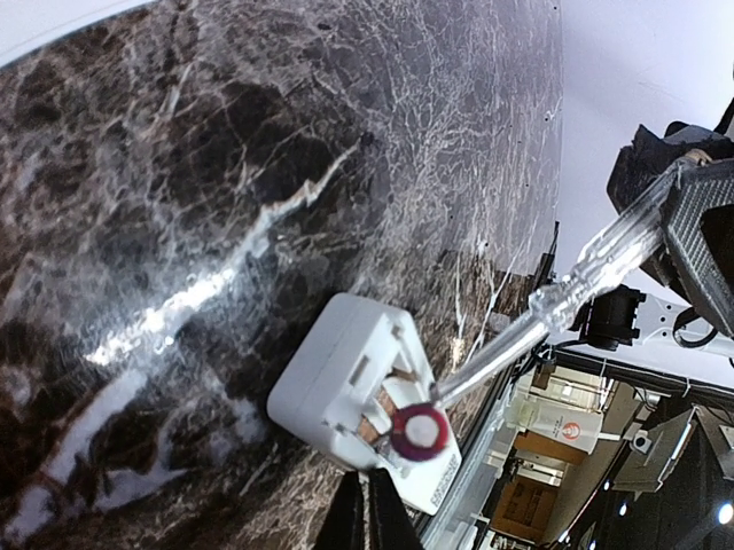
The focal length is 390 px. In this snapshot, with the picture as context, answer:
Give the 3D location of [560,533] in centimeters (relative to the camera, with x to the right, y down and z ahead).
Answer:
(242.4, 306.3, 357.4)

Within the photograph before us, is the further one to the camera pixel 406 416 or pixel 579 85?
pixel 579 85

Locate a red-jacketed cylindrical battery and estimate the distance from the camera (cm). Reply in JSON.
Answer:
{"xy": [420, 433], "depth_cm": 9.1}

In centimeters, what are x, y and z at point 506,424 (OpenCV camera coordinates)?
(22.9, 22.7, 54.7)

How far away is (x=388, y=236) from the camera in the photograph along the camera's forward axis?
0.375ft

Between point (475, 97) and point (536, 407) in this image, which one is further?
point (536, 407)

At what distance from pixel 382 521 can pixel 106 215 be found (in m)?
0.072

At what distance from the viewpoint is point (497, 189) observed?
21.3 cm

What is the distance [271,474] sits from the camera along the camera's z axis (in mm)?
89

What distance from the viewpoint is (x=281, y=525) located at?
98 mm

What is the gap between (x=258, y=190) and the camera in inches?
2.75

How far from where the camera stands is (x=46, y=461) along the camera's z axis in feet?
0.136

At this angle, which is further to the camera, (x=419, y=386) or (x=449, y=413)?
(x=449, y=413)

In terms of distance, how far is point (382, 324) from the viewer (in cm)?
8.4

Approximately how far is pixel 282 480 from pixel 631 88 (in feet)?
2.223

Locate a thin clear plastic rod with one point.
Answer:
(574, 285)

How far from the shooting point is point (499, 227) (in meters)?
0.236

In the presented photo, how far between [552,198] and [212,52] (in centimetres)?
52.9

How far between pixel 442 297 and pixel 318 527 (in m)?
0.104
